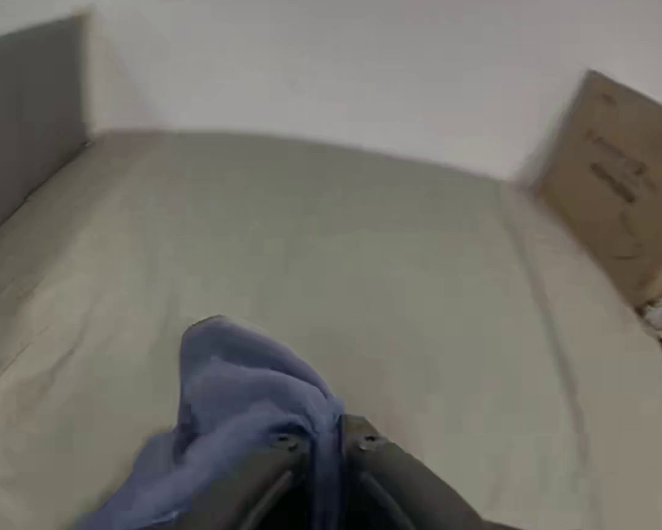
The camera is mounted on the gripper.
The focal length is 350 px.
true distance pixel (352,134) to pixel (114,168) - 25.4 inches
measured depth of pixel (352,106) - 35.7 inches
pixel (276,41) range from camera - 30.4 inches
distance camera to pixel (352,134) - 37.9 inches
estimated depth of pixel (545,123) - 37.8 inches
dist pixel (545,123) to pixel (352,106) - 26.0 inches
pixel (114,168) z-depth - 26.3 inches
